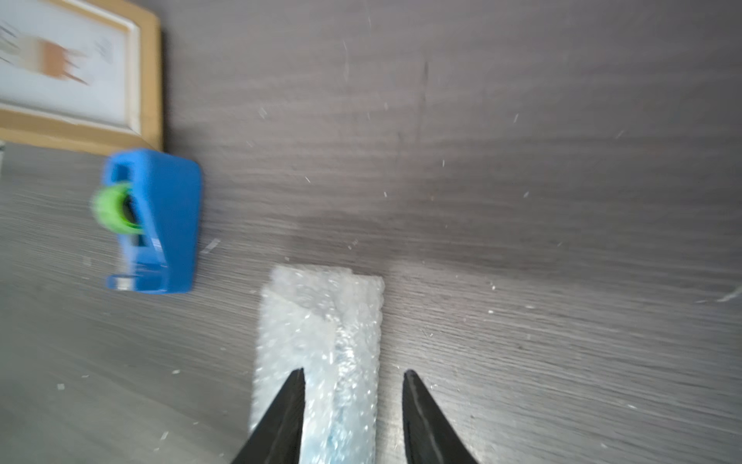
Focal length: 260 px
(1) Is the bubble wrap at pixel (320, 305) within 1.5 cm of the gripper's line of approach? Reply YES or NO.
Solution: NO.
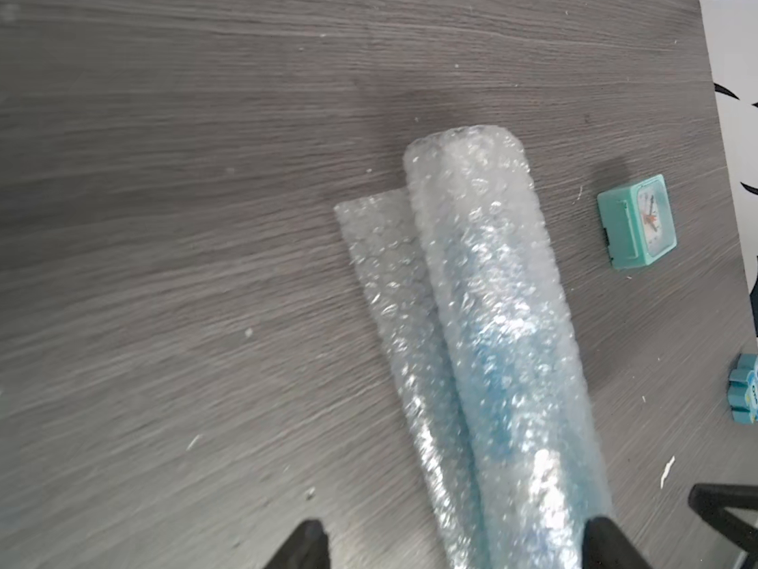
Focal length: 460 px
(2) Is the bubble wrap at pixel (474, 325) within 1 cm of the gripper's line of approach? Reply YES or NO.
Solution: NO.
